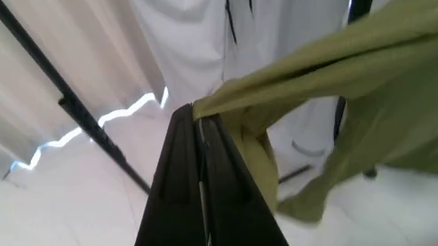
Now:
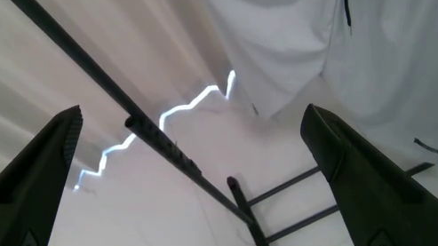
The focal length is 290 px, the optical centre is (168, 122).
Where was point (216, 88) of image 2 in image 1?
[153, 98]
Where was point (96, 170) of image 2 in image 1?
[28, 162]
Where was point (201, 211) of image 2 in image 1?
[127, 205]
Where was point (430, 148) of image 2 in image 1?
[300, 150]
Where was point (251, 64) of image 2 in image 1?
[171, 68]
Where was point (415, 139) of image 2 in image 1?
[292, 142]
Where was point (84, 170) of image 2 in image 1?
[16, 161]
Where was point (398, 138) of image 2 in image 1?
[281, 141]
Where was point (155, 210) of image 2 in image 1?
[84, 205]
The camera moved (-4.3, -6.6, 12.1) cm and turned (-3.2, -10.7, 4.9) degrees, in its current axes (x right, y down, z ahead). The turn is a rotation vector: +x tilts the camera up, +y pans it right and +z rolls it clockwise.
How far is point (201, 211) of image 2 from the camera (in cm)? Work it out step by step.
In image 1: (127, 205)
Lens distortion: small
Corrected for the turn = (127, 205) rotated by (3.2, 10.7, -4.9) degrees = (188, 188)
Disparity in y = 188 - 211 = -23 px
Pixels from centre = 188 - 122 = 66 px
Depth = (focal length × move down - pixels from centre × move ahead) / disparity = (290 × (-6.6) - 66 × 12.1) / (-23) = (-1914 - 798.6) / (-23) = -2712.6 / (-23) = 117.9 cm
